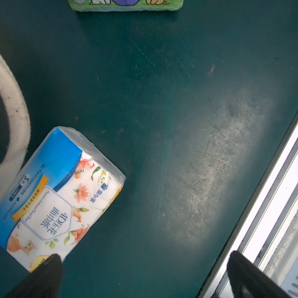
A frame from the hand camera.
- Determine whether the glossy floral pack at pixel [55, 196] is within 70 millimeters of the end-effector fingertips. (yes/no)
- no
